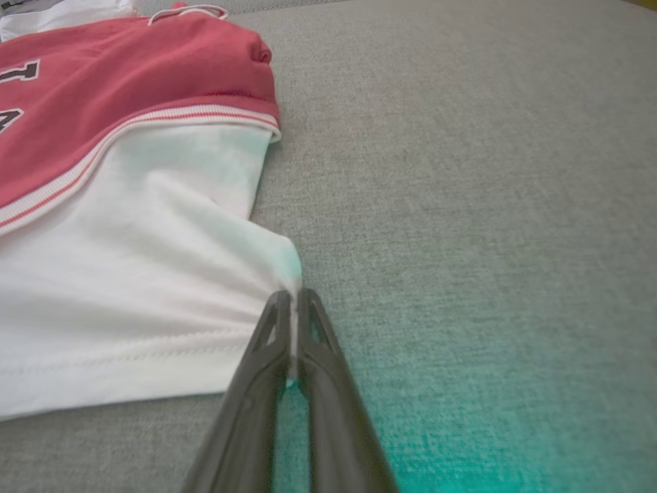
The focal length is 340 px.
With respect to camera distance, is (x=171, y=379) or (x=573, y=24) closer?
(x=171, y=379)

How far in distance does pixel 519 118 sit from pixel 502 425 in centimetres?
12.8

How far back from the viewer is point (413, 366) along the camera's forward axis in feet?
0.295

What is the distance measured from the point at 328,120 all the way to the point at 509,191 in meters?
0.079

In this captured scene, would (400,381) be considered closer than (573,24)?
Yes

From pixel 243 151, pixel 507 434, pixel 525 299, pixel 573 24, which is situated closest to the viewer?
pixel 507 434

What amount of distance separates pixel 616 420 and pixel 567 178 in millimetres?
84

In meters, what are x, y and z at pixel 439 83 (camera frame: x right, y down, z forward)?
(0.053, -0.079, 0.176)

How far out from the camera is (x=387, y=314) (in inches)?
3.88

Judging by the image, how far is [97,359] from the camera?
87 millimetres

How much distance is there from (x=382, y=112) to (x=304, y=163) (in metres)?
0.048

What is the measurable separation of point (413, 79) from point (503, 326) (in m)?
0.134

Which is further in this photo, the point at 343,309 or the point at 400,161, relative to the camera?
the point at 400,161

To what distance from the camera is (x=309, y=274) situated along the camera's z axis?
0.349 feet

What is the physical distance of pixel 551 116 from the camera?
0.157 meters

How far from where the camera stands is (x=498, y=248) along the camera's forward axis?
4.41 inches

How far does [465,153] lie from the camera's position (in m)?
0.141

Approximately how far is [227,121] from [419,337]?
102 millimetres

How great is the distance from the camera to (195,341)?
9.0 cm

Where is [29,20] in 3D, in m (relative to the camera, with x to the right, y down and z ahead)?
(-0.257, -0.198, 0.269)

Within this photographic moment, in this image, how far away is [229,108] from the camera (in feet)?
0.434

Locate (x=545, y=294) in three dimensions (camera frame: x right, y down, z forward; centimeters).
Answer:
(6.1, 1.4, 10.1)

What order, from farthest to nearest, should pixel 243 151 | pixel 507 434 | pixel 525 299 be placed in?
pixel 243 151 → pixel 525 299 → pixel 507 434
